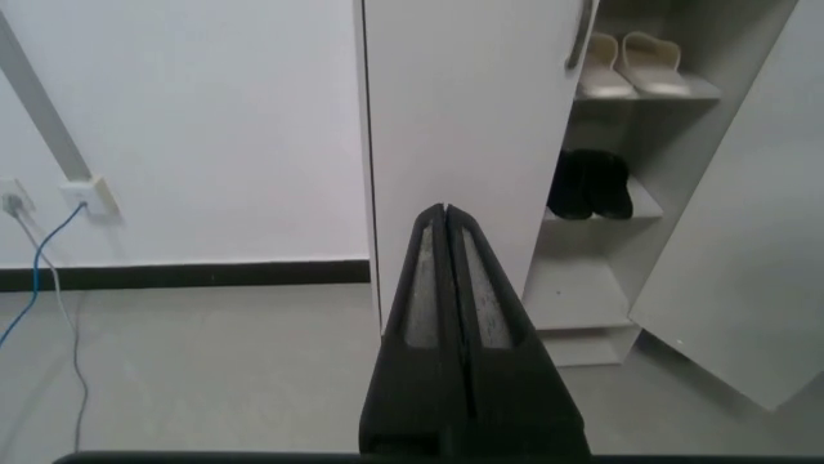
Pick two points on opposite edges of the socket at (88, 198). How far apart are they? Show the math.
Actual span ≈ 8.2 cm
Edges: (70, 203), (110, 194)
Apparent span = √((110 − 70)² + (203 − 194)²) = 41 px
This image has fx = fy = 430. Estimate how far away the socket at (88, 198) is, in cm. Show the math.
Distance = focal length × actual span / apparent span = 430 × 8.2 / 41 = 86.0 cm
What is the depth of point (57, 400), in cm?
84.2
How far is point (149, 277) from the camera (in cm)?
101.0
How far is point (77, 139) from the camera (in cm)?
79.1
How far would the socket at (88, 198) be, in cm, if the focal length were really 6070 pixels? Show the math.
Distance = focal length × actual span / apparent span = 6070 × 8.2 / 41 = 1214.0 cm
